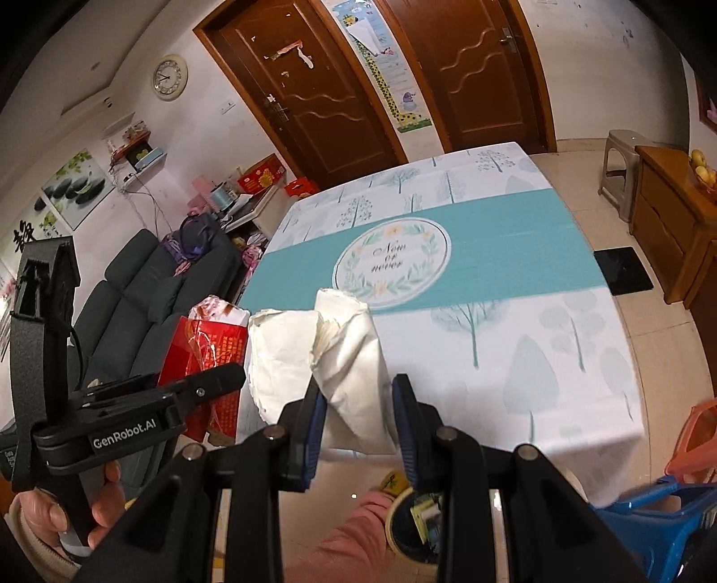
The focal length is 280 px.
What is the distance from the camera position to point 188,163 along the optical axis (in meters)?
2.016

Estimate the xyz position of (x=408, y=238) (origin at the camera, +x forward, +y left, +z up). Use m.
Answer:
(0.443, -0.082, 0.116)

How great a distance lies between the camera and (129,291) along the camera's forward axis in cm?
152.2

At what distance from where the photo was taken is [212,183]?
7.139 ft

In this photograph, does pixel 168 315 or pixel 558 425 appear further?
pixel 168 315

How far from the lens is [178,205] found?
2231 mm

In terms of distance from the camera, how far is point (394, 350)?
1.075 ft

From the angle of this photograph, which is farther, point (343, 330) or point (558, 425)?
point (558, 425)

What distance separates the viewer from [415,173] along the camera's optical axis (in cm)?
57.7

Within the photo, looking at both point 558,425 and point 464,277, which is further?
point 464,277

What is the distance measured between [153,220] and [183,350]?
2716 mm

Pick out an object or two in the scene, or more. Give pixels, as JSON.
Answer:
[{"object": "bin", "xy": [409, 524]}]

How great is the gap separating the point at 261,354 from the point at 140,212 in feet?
9.024

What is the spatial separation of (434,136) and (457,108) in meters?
0.319

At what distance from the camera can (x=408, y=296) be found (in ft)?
1.211

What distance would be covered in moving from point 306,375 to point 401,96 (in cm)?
201.0

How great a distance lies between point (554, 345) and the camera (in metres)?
0.234

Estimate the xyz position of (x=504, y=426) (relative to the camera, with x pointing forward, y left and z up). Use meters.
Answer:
(0.216, -0.137, -0.112)
